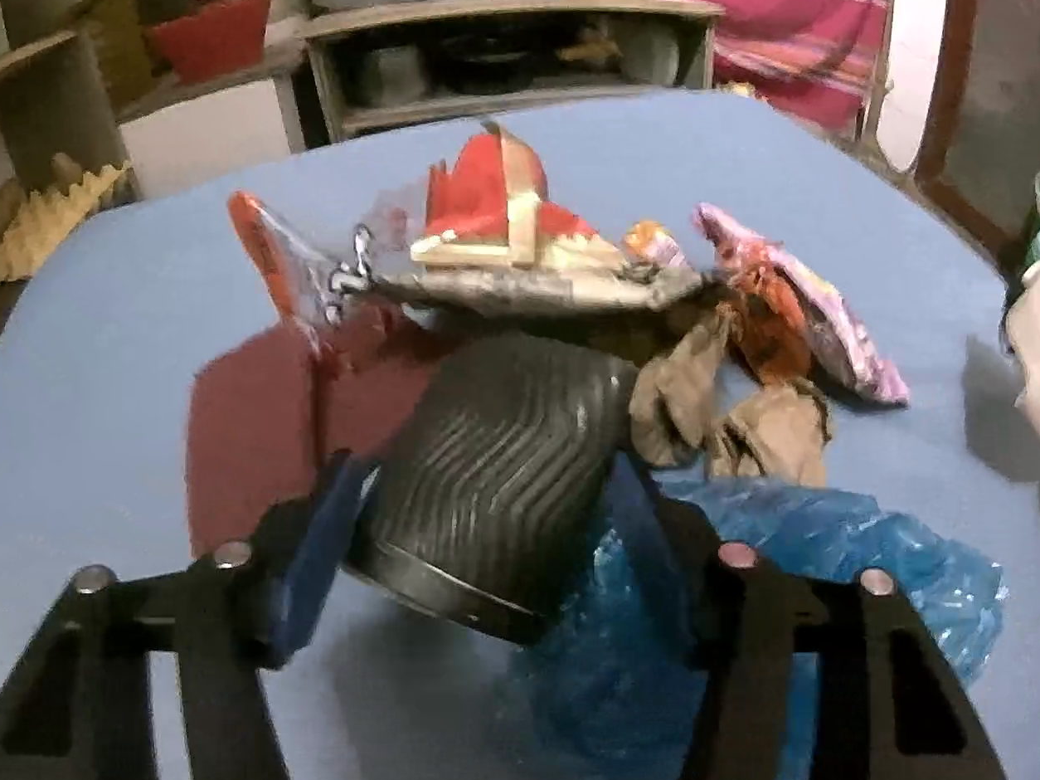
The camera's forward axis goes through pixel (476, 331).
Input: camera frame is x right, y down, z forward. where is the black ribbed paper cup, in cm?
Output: 0.2, 3.4, 10.4
